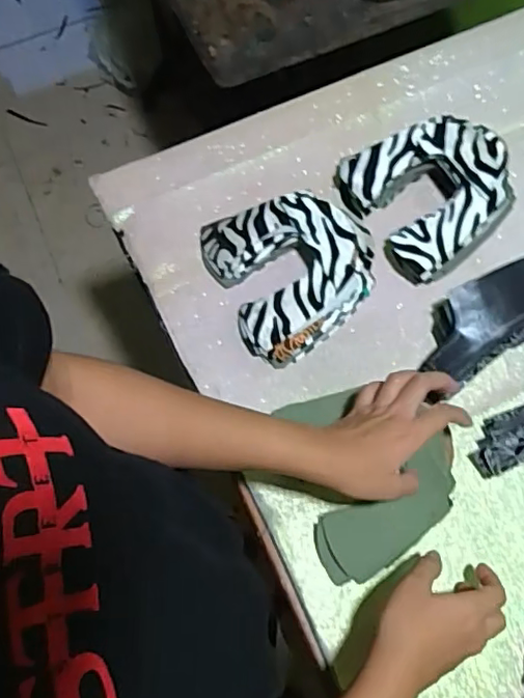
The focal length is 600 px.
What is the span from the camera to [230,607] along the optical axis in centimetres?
53.8

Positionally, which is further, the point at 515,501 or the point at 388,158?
the point at 388,158

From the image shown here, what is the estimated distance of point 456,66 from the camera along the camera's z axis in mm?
724

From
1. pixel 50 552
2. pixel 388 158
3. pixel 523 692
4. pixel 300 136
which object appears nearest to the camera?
pixel 50 552

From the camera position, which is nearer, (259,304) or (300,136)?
(259,304)

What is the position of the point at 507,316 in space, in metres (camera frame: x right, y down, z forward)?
(0.229, -0.030, 0.557)

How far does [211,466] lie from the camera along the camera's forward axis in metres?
0.444

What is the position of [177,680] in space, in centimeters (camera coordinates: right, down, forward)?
(-7.1, 28.2, 50.9)

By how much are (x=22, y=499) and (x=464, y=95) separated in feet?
2.312

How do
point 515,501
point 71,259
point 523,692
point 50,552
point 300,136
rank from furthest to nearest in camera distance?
point 71,259, point 300,136, point 515,501, point 523,692, point 50,552

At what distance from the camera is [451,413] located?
493 millimetres

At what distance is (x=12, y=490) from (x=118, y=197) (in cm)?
52.7

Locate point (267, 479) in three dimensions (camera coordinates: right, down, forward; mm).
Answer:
(5, 124, 570)

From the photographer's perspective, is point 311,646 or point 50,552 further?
point 311,646

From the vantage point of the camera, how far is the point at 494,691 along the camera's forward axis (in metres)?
0.494

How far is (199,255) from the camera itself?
65.6cm

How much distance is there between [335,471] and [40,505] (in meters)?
0.286

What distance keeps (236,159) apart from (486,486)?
1.463 feet

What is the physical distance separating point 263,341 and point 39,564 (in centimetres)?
40.6

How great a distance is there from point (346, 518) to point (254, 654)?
0.141 meters

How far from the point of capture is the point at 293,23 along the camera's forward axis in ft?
2.571

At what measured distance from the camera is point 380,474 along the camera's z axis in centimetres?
46.4

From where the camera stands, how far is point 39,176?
1.587m
